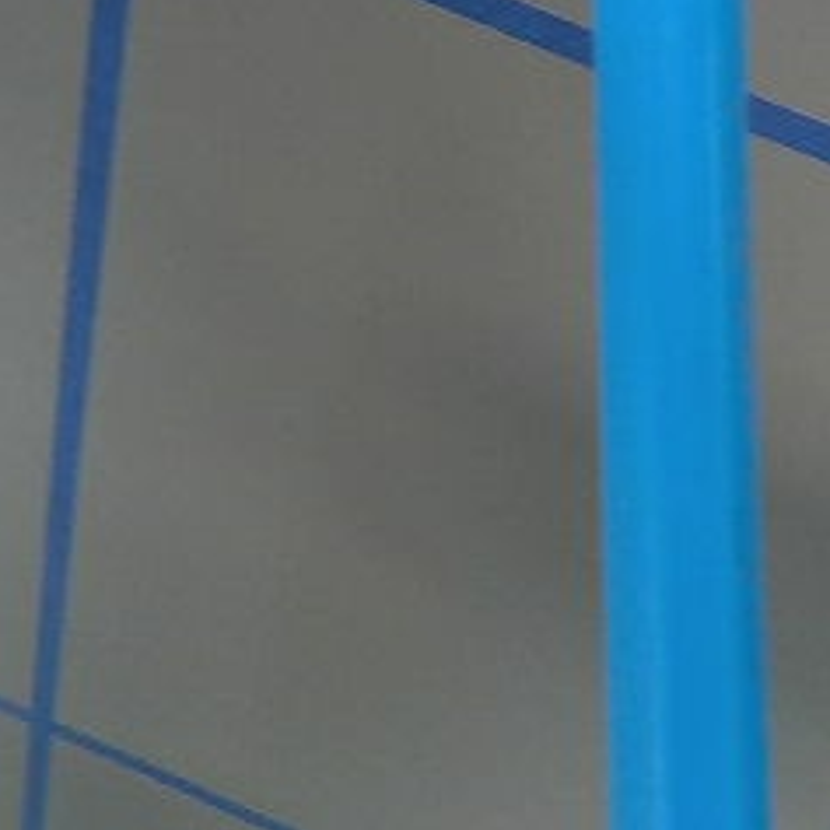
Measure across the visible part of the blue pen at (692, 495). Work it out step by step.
Actual size ≈ 1.4 cm
Endpoints: (603, 497), (757, 494)
Apparent size = sqrt((757 - 603)^2 + (497 - 494)^2) = 154 px
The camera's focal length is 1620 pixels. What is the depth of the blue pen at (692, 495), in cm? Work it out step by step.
Depth = focal length * actual size / apparent size = 1620 * 1.4 / 154 = 14.7 cm
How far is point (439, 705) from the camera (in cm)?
53.3
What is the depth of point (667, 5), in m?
0.15
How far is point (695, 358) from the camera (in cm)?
14.4
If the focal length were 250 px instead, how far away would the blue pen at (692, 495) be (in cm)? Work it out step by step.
Depth = focal length * actual size / apparent size = 250 * 1.4 / 154 = 2.3 cm
